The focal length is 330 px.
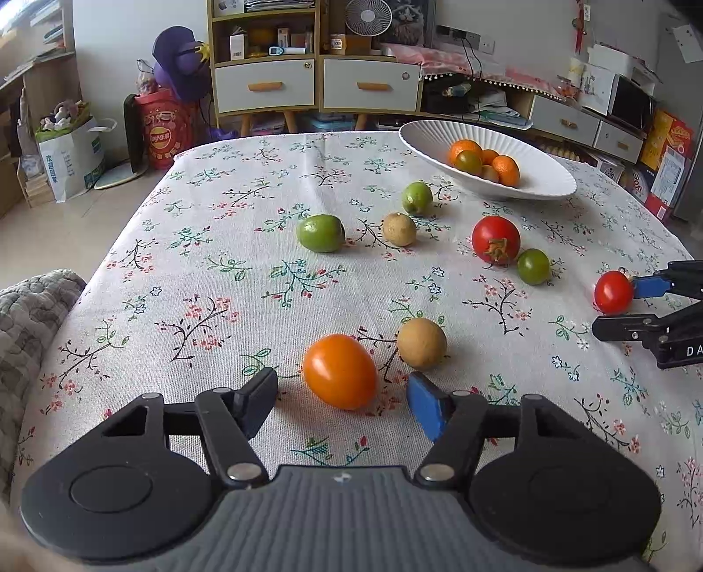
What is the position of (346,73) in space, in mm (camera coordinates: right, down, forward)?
(17, -805, 959)

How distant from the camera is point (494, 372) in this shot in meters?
0.167

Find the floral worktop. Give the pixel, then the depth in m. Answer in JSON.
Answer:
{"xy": [184, 246], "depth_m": 0.240}

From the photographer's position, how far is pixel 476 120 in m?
1.090

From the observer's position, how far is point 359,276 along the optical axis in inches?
8.56

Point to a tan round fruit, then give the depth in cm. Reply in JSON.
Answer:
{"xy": [422, 344], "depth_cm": 15.6}

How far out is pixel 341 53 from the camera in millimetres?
909

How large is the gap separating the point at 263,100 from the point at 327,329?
1.130 m

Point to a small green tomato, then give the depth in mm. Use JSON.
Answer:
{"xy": [534, 266], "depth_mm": 208}

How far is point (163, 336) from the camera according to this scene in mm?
176

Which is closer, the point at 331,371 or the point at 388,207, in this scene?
the point at 331,371

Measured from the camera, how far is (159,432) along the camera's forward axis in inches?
2.75

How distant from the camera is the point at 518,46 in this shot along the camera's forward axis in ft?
3.437

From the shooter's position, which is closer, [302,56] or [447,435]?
[447,435]

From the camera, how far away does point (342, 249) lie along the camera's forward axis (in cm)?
23.9

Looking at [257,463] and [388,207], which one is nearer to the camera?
[257,463]

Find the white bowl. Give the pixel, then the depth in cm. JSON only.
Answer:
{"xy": [541, 175], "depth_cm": 31.6}

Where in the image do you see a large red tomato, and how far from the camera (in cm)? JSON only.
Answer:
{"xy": [496, 240], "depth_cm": 21.1}

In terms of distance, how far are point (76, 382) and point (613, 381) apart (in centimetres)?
34.0

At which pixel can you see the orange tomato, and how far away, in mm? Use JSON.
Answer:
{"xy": [339, 371], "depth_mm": 140}

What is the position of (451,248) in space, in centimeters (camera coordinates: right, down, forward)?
(8.6, -4.1, 24.5)

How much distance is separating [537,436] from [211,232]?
0.260m

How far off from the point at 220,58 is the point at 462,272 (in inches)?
47.10
